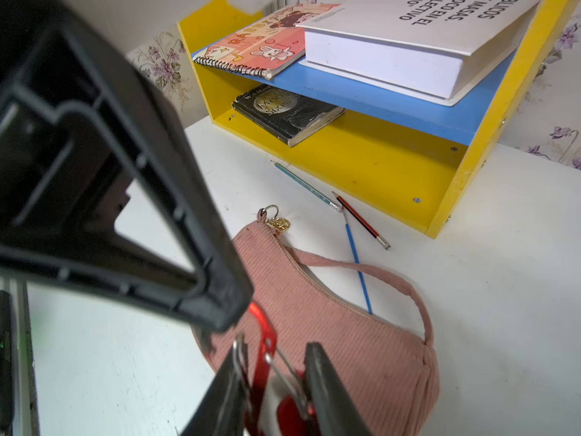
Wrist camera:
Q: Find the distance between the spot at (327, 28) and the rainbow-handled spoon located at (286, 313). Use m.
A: not in this picture
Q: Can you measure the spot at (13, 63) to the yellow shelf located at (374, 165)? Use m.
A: about 0.415 m
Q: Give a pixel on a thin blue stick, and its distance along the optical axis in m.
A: (365, 293), 0.297 m
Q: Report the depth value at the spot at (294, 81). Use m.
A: about 0.334 m
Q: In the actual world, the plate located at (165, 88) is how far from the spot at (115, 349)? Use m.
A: can't see any plate
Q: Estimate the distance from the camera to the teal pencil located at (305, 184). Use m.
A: about 0.410 m
